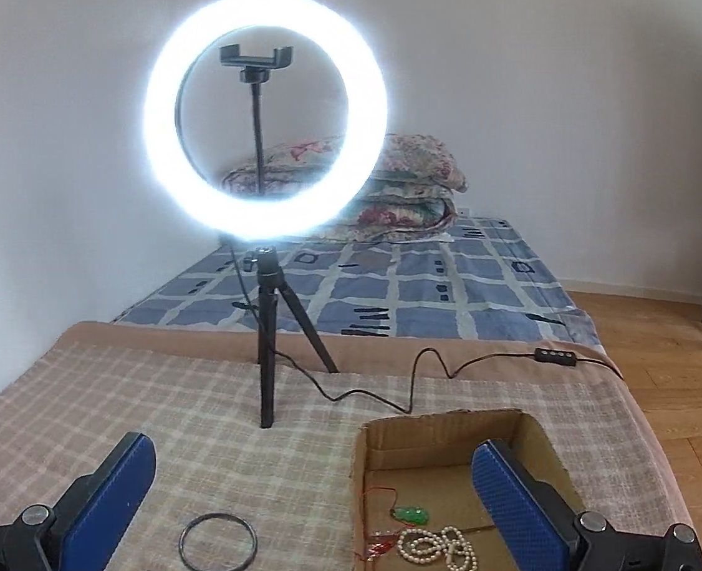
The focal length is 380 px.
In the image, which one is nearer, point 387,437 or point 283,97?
point 387,437

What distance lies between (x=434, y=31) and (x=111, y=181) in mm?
1304

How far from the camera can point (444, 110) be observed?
140.7cm

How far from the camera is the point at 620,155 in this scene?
129.2 centimetres

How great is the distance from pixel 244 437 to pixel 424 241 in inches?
34.71

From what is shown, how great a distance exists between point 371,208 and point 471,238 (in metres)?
0.352

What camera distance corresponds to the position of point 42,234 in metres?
0.544

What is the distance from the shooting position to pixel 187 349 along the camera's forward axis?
0.567 m

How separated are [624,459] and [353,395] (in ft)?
1.119

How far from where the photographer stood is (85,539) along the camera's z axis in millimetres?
53

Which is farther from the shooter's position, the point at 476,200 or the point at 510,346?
the point at 476,200

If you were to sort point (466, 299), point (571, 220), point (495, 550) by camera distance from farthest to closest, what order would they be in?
point (571, 220), point (466, 299), point (495, 550)

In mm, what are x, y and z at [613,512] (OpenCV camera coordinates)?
(258, 201, 252)

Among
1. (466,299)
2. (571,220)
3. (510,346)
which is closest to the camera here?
(510,346)

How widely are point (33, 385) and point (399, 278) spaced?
30.89 inches

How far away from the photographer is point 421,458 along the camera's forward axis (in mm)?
336

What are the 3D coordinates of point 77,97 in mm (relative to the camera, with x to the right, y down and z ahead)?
(-550, -415, 581)

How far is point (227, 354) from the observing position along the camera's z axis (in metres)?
0.553

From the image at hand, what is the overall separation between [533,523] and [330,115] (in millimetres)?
1587

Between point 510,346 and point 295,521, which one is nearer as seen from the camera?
point 295,521

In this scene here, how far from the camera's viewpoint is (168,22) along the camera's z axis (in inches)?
32.50

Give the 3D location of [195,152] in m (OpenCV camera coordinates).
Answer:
(-0.465, -0.419, 1.064)

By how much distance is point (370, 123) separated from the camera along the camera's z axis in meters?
0.322
